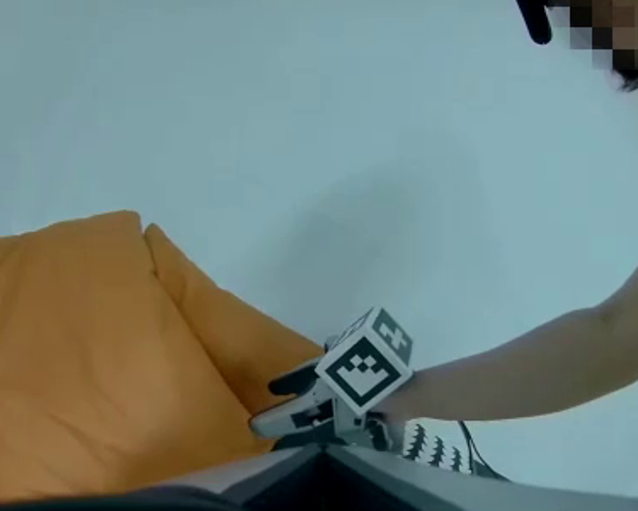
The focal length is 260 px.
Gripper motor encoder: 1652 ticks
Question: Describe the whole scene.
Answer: A bare arm reaches in from the right, with its hand by a gripper device that carries a cube printed with black-and-white markers. The gripper is next to a large piece of soft orange fabric on the left. Behind them is a plain, pale blue-grey surface, and a pixelated patch covers part of the top right corner.

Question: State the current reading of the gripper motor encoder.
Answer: The gripper motor encoder reads 1652 ticks.

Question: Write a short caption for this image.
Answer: Marker-cube gripper beside soft orange fabric

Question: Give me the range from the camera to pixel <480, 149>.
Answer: 60.3 cm

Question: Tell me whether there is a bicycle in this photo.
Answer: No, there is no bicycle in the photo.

